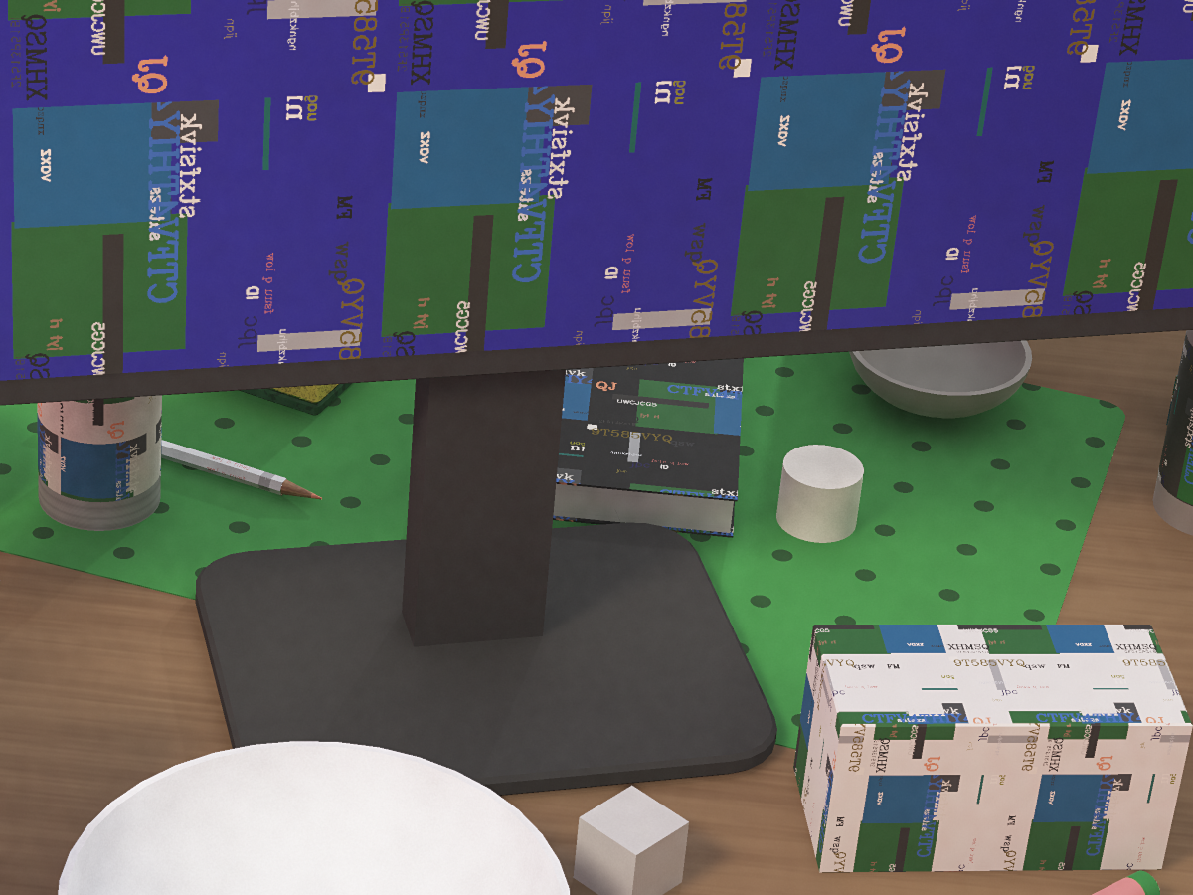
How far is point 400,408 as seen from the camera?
62.70 inches

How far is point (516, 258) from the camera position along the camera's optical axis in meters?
1.317

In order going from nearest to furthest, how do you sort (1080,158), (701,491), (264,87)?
(264,87) < (1080,158) < (701,491)

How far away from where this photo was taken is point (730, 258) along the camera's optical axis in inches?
52.78

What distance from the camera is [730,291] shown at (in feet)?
4.427

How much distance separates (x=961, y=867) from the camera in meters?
1.340

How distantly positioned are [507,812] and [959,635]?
203mm

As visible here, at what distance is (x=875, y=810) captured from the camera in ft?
4.330

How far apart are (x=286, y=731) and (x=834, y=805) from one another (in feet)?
0.727

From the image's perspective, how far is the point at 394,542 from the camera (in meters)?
1.483

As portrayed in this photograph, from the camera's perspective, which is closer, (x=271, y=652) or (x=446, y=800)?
(x=446, y=800)

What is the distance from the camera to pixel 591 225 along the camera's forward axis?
1317mm

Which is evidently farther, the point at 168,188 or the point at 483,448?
the point at 483,448

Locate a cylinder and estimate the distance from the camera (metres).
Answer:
(819, 493), 1.512 metres

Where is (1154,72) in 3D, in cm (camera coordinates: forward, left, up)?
(134.2, -21.8, 14.7)

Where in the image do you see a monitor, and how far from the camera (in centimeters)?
[541,258], 132.0 centimeters

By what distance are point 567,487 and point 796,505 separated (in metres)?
0.102

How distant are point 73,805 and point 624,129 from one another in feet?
1.109

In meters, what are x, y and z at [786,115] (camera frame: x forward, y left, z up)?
(1.311, -0.073, 0.127)
